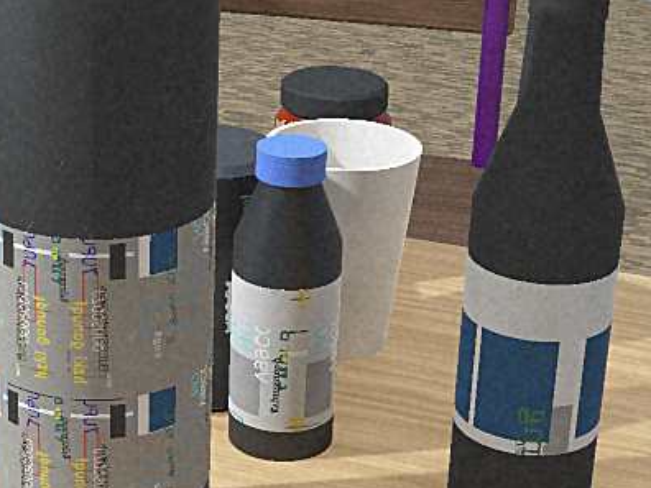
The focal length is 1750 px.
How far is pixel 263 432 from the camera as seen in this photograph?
0.768 metres

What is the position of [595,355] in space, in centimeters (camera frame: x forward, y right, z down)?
(70.1, 10.7, 4.4)

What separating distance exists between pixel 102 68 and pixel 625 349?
41.0 cm

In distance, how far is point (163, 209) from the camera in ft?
1.977

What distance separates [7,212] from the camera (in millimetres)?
602

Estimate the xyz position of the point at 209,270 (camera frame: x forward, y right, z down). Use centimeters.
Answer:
(63.7, -4.2, 1.0)

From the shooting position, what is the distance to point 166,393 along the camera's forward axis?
2.072 feet

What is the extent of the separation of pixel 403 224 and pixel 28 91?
0.308 meters

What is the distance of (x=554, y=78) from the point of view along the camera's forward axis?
0.664 meters

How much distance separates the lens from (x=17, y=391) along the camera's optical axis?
2.057 feet

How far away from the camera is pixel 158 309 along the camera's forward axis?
0.616m

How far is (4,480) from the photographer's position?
0.648 metres

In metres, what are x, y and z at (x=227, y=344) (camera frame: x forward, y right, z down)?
(0.795, -0.045, 0.046)

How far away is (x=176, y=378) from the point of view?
2.076ft
